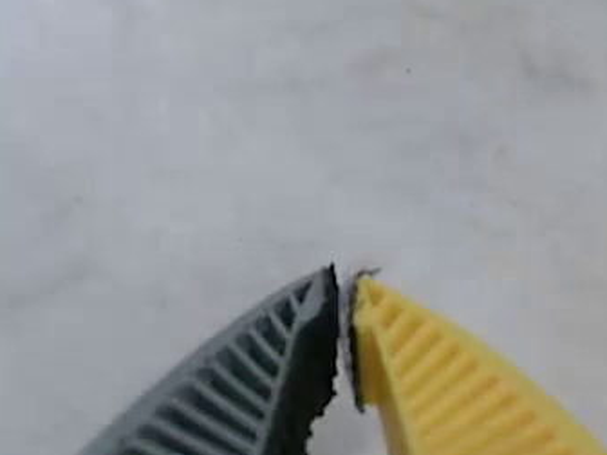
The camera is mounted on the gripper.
nearest pick (the surface at (560, 156), the surface at (127, 282)):
surface at (560, 156)
the surface at (383, 389) camera depth (centimeters):
11.4
estimated depth of the surface at (196, 118) (centimeters):
17.6
further back: the surface at (522, 264) or the surface at (140, 176):
surface at (140, 176)
